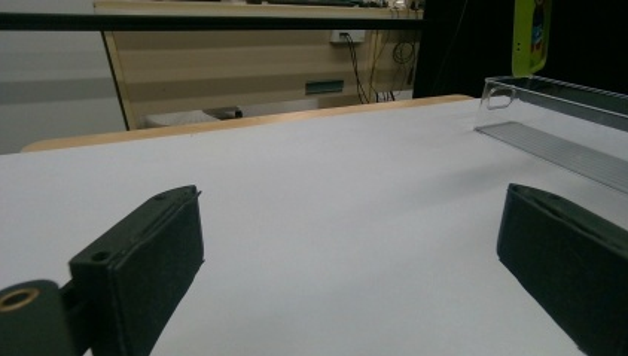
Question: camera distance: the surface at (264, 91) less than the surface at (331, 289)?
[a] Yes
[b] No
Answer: b

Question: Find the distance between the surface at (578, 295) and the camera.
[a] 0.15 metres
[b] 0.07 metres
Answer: b

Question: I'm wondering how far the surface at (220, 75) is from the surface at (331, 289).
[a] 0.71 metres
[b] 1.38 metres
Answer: b

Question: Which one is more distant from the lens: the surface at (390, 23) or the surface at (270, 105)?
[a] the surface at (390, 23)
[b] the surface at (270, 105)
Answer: b

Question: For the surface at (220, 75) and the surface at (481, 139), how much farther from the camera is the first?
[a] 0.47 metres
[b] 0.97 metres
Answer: b

